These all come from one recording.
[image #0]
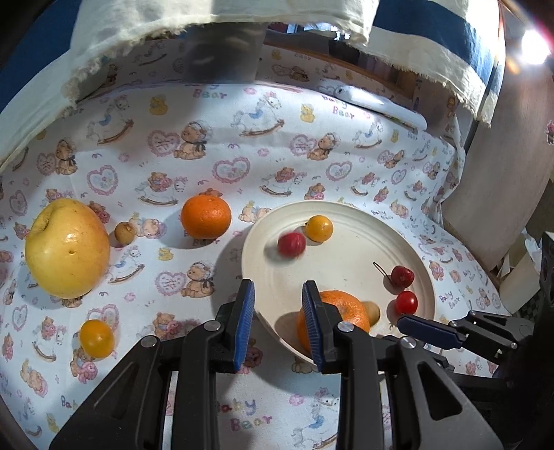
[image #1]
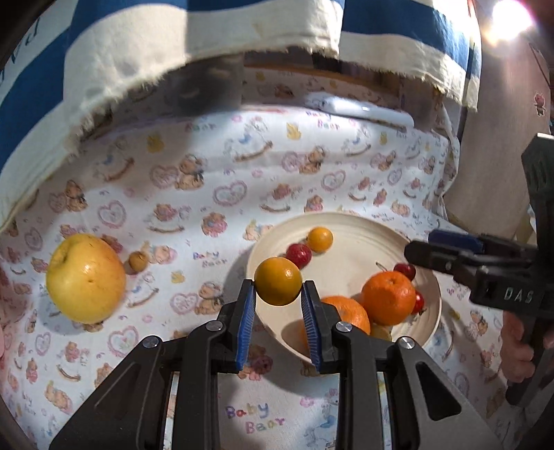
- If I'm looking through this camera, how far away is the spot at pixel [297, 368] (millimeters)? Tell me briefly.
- The spot at pixel [297, 368] sits 137 mm from the camera.
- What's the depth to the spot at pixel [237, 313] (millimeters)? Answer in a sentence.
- The camera sees the spot at pixel [237, 313] at a depth of 84 mm.
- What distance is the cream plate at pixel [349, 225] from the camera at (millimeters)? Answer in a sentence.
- The distance from the camera to the cream plate at pixel [349, 225] is 257 mm.
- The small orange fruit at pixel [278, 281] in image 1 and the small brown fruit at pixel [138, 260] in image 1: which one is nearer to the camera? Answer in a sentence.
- Depth-wise, of the small orange fruit at pixel [278, 281] in image 1 and the small brown fruit at pixel [138, 260] in image 1, the nearer is the small orange fruit.
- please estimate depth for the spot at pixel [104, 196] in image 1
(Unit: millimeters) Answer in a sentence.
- The spot at pixel [104, 196] in image 1 is at a depth of 158 mm.
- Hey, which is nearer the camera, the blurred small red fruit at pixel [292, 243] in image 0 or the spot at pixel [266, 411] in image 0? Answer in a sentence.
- Between the spot at pixel [266, 411] in image 0 and the blurred small red fruit at pixel [292, 243] in image 0, the nearer to the camera turns out to be the spot at pixel [266, 411] in image 0.
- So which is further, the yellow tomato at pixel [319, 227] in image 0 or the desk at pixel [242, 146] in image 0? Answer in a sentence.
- Of the yellow tomato at pixel [319, 227] in image 0 and the desk at pixel [242, 146] in image 0, the one sitting further away is the yellow tomato.
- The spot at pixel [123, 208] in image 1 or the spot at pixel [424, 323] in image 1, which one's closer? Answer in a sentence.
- For the spot at pixel [424, 323] in image 1 versus the spot at pixel [123, 208] in image 1, closer to the camera is the spot at pixel [424, 323] in image 1.
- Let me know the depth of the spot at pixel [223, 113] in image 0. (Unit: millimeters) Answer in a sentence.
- The spot at pixel [223, 113] in image 0 lies at roughly 152 mm from the camera.
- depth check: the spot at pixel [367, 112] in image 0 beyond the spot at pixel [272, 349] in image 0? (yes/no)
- Yes.
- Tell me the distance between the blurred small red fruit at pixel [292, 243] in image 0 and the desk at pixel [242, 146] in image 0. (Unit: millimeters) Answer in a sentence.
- The vector from the blurred small red fruit at pixel [292, 243] in image 0 to the desk at pixel [242, 146] in image 0 has a length of 101 mm.
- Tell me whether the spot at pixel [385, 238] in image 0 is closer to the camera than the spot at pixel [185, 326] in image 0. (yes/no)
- No.
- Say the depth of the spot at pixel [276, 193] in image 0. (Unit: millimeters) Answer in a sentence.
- The spot at pixel [276, 193] in image 0 has a depth from the camera of 246 mm.
